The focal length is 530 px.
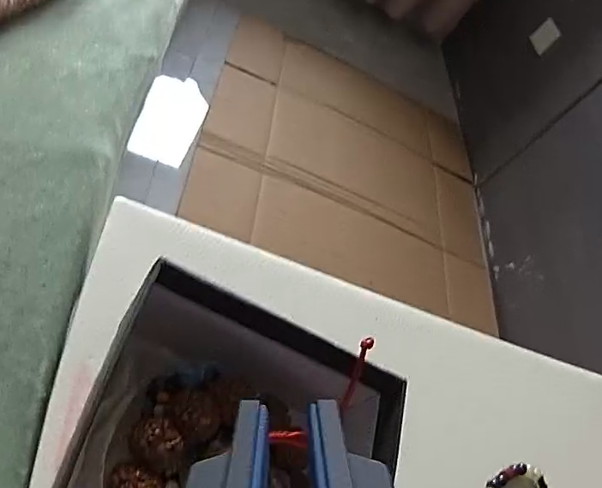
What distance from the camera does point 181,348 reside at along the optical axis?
0.601 feet

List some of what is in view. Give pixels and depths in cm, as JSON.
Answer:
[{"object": "open black jewelry box", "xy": [386, 399], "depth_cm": 19.1}, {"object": "cream table", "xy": [527, 395], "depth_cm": 31.6}]

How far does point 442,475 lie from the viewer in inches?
9.88

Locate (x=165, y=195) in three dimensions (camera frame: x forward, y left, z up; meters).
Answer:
(0.818, 0.215, 0.078)

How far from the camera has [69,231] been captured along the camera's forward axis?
0.731 ft

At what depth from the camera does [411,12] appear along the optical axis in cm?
153.3

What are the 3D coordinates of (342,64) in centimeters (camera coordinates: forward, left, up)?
(128.6, -10.7, 45.6)

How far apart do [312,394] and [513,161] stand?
44.47 inches

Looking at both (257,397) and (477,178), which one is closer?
(257,397)

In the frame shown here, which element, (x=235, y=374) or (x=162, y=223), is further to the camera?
(x=162, y=223)

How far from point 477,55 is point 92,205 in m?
1.48

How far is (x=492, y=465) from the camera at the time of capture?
271mm

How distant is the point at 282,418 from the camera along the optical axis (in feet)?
0.63

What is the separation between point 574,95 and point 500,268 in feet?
1.42

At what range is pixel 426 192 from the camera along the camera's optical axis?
3.832ft

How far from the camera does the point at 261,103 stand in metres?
1.05

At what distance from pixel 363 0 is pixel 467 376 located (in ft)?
5.02

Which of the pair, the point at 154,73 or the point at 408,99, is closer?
the point at 154,73
